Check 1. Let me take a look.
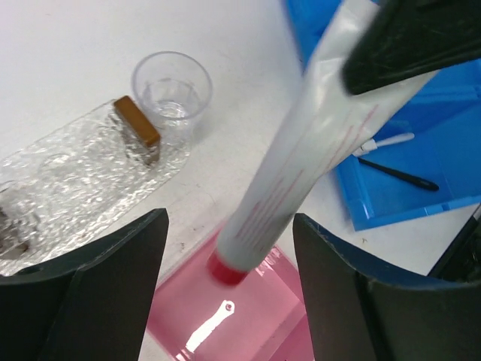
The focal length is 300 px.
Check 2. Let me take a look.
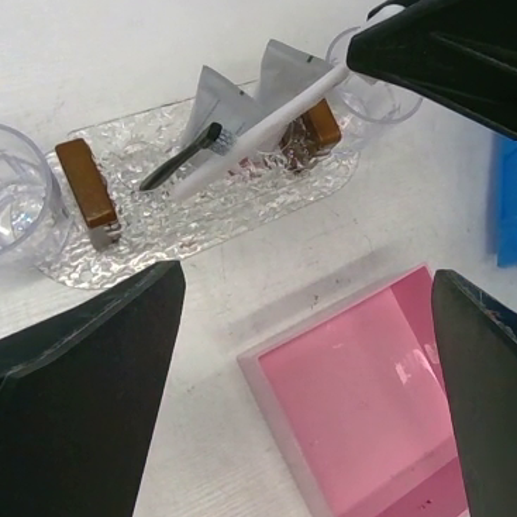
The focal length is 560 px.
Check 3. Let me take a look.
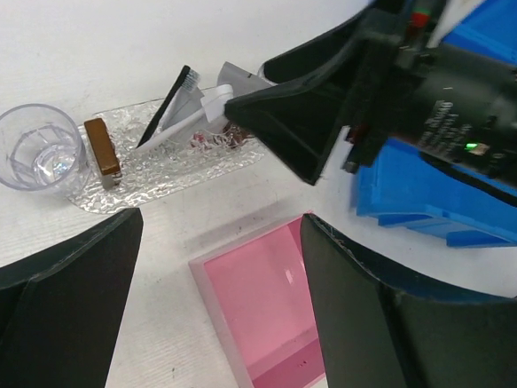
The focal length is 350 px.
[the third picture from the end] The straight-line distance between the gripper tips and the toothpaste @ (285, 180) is 3.4 centimetres.
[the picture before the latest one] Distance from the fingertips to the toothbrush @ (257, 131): 13.5 centimetres.
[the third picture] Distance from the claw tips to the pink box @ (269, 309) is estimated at 33.0 centimetres.
